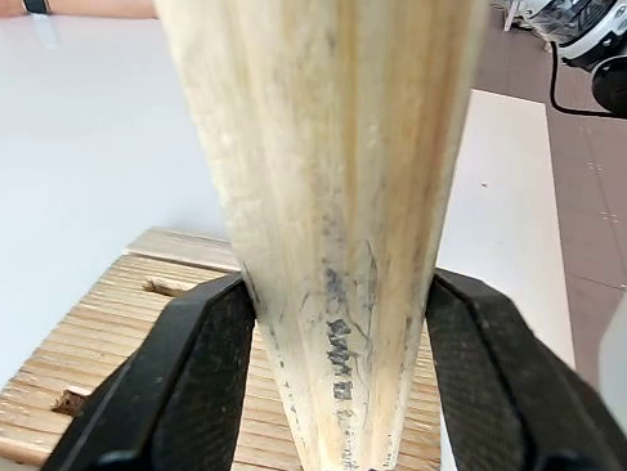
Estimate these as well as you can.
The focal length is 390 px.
Which one is closer to the lens, the surface at [625, 17] or the surface at [276, 155], in this image? Tell me briefly.
The surface at [276, 155] is the nearer one.

distance from the surface at [625, 17] to the surface at [390, 246]? Tell me briefly.
Close to 0.414 m.

What depth does the camera see the surface at [298, 81] at? Tell me briefly.
Somewhere near 0.056 m.

What's the range from the camera to the surface at [196, 95]? Tell me briefly.
I'd estimate 0.061 m.

